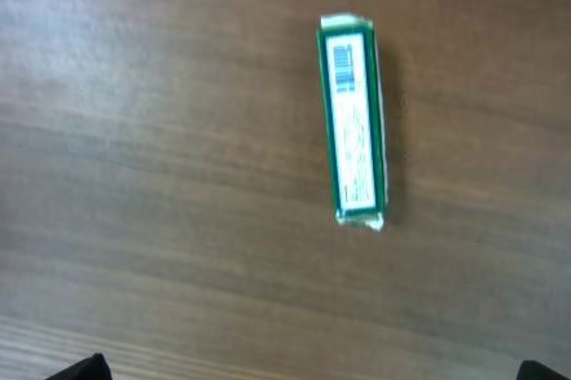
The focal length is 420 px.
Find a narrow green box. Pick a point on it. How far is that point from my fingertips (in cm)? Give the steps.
Where the fingertips would meet: pixel (311, 379), depth: about 9.5 cm
Narrow green box: pixel (348, 52), depth: about 19.6 cm
Forward = object depth - fingertip depth = 19.6 - 9.5 = 10.1 cm
Right of the fingertips: about 1.7 cm
Down from the fingertips: about -11.6 cm
Straight-line distance = sqrt(forward^2 + right^2 + down^2) = sqrt(10.1^2 + 1.7^2 + (-11.6)^2) = 15.5 cm
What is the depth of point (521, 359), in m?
0.262
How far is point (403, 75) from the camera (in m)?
0.232
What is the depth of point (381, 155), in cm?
20.8
